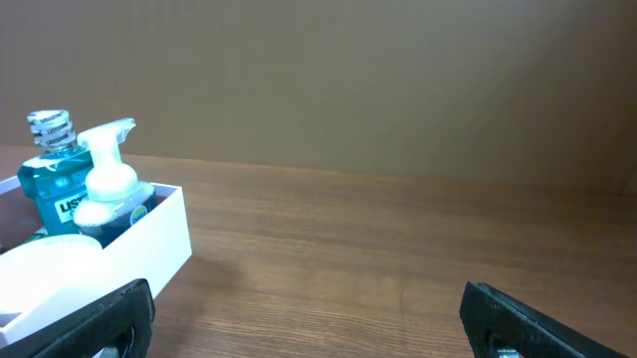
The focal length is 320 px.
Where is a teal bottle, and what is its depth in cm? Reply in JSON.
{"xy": [52, 174], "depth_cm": 29.1}
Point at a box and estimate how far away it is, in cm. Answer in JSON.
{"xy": [146, 255], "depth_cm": 30.5}
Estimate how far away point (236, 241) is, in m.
0.42
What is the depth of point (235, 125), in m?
0.62
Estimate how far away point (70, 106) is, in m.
0.63
